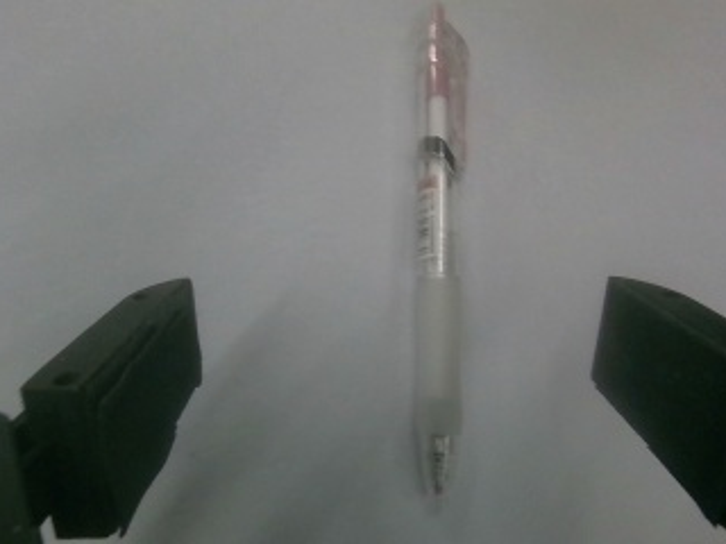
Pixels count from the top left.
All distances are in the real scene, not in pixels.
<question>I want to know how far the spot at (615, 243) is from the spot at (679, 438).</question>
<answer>~92 mm</answer>
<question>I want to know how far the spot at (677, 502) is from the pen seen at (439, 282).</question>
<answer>~88 mm</answer>
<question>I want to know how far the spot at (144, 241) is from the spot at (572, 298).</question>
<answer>~125 mm</answer>
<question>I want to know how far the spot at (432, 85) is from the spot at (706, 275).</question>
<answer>~106 mm</answer>
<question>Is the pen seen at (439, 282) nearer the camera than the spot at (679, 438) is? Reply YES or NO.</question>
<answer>NO</answer>
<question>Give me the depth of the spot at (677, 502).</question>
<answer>135 mm or so.</answer>
